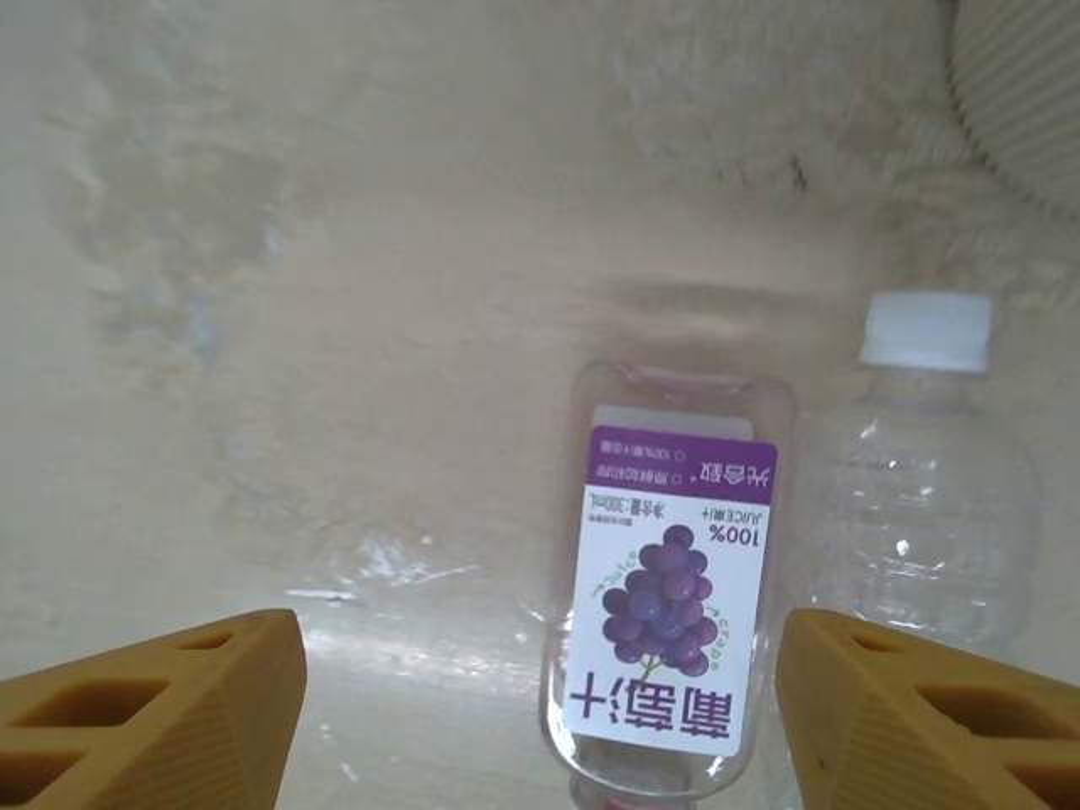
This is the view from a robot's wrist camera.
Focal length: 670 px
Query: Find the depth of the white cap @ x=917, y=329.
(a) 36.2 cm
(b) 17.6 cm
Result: b
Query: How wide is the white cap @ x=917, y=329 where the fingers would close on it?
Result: 2.1 cm
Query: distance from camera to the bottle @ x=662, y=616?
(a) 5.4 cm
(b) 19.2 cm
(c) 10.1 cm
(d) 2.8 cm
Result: b
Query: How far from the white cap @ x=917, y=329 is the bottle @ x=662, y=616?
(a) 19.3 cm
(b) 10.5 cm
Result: b
